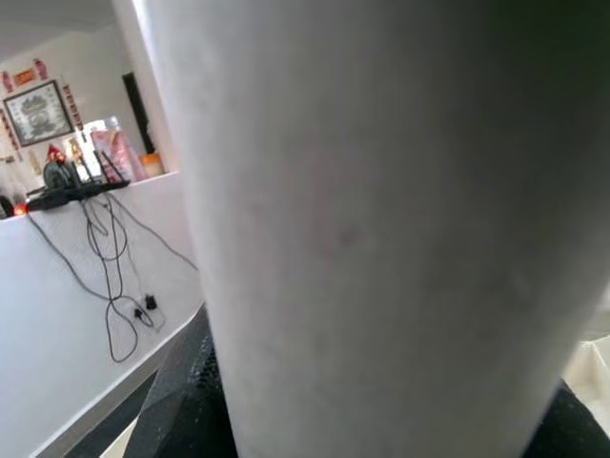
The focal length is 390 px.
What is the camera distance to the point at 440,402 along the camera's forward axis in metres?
0.06

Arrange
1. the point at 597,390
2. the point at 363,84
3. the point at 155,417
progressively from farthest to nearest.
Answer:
the point at 597,390 → the point at 155,417 → the point at 363,84

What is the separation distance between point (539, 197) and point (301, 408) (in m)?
0.04

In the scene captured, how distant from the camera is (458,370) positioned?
53 mm

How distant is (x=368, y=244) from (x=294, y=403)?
0.099ft

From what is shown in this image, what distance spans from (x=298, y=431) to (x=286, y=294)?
1.00 inches

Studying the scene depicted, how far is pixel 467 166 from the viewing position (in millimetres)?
42

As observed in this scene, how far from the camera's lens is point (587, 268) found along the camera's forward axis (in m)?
0.05

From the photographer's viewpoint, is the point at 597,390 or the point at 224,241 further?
the point at 597,390

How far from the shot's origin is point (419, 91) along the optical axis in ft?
0.13

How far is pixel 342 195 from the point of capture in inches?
1.81

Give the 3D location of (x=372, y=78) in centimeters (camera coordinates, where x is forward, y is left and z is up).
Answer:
(4.1, -0.7, 1.6)

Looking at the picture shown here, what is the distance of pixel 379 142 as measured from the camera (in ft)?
0.14

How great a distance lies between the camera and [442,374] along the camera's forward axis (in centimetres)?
5.4

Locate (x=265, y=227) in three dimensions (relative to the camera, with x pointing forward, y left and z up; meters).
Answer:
(0.051, 0.005, 0.000)

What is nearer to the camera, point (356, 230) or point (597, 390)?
point (356, 230)

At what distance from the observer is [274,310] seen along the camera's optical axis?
0.182 ft

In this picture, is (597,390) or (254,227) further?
(597,390)

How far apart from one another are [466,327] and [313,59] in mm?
38

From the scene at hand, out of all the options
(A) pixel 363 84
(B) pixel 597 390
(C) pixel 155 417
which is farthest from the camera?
(B) pixel 597 390

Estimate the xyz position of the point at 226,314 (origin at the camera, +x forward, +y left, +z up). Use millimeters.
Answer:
(61, 13, -14)
